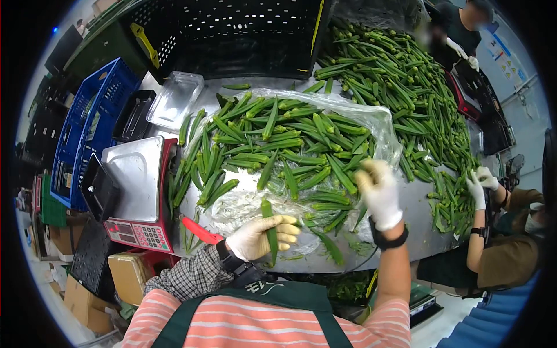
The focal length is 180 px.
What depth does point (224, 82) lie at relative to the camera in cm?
52.7

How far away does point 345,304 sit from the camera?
966 mm

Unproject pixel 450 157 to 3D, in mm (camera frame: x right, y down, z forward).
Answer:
(721, -78, 516)

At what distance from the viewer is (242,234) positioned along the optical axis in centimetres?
29.1

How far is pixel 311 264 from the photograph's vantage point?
42.6 centimetres

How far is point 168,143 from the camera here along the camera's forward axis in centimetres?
40.9

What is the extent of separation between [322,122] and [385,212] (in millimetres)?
269

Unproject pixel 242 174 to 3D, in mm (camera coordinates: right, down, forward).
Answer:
(-113, -1, 468)

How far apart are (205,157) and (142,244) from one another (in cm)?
33.0

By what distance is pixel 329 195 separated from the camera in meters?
0.432

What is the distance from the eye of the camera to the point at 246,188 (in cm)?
45.9

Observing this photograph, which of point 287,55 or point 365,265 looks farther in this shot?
point 287,55

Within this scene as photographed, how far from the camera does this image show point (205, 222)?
0.432m

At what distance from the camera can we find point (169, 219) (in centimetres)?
39.6

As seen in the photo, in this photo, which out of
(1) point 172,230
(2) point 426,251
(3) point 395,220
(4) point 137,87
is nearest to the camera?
(3) point 395,220

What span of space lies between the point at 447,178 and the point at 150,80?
1.349 m

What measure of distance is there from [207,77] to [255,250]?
584mm

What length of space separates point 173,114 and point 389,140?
0.678 m

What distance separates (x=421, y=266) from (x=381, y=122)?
81.2cm

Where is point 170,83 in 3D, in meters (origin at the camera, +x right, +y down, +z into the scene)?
(-0.415, -0.331, 0.480)

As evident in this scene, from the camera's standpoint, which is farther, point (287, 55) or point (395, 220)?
point (287, 55)

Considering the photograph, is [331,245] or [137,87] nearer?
[331,245]

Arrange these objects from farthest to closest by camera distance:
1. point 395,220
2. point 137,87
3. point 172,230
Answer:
point 137,87 → point 172,230 → point 395,220
